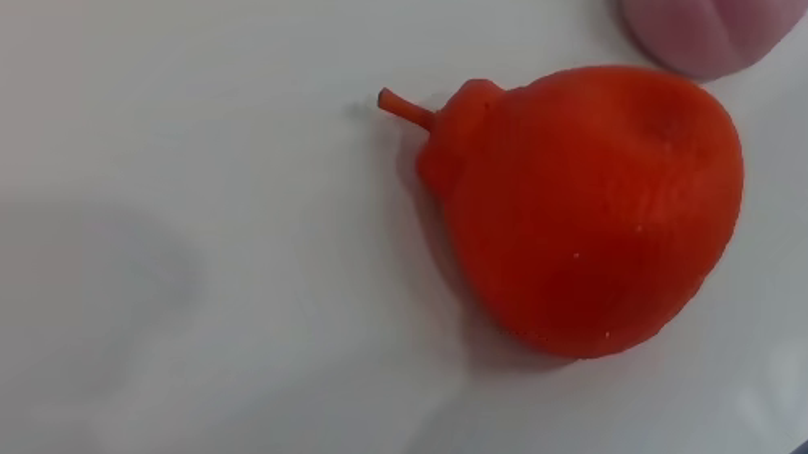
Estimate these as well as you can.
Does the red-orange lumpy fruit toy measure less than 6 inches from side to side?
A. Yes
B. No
A.
